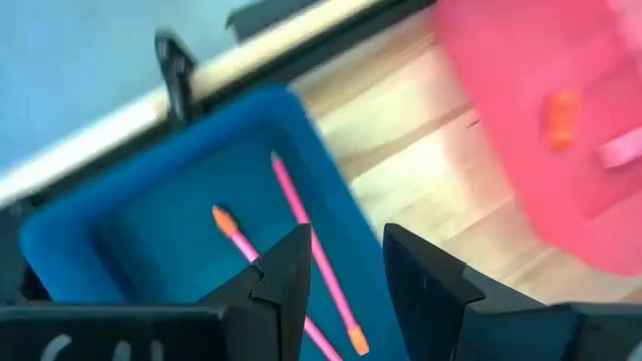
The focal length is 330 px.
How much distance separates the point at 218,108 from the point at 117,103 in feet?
0.33

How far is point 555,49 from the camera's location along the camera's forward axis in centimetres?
29.1

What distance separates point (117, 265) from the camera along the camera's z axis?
10.00 inches

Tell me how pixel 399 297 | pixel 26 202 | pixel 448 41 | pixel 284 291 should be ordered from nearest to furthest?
pixel 284 291, pixel 399 297, pixel 26 202, pixel 448 41

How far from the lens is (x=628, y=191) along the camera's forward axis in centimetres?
29.9

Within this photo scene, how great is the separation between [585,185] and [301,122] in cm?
26.7

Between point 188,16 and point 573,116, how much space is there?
34.8 cm

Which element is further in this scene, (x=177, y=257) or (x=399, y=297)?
(x=177, y=257)

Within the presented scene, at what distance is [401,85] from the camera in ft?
0.91

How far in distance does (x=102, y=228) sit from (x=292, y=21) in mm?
220

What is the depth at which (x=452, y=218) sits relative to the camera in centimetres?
28.4

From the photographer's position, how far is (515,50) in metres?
0.29

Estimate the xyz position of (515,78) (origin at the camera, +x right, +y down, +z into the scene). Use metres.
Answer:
(0.171, -0.093, 0.287)

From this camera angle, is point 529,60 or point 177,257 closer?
point 177,257

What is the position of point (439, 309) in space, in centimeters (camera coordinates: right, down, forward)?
(2.5, 2.7, 6.8)

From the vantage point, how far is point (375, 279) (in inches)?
10.86

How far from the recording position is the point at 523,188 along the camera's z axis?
0.29m
